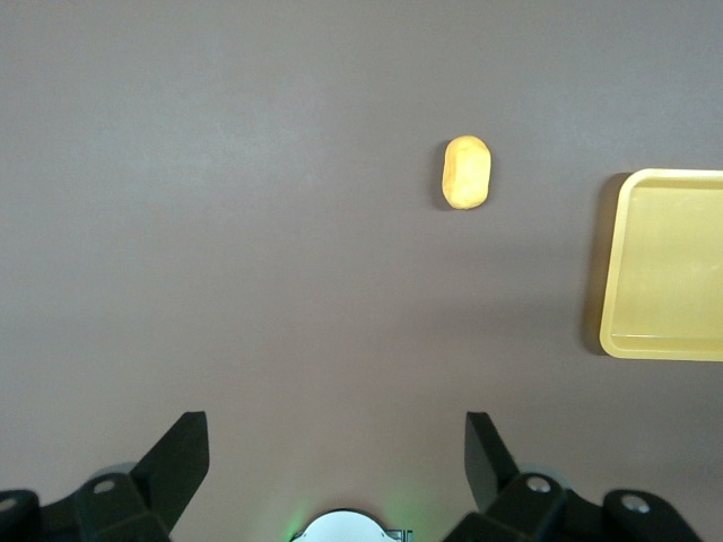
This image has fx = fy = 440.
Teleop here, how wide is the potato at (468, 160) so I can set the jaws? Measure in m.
0.054 metres
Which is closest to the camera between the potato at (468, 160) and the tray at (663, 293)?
The potato
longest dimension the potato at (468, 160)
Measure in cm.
8.6 centimetres
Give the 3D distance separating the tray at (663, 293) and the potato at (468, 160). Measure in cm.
34.6 centimetres
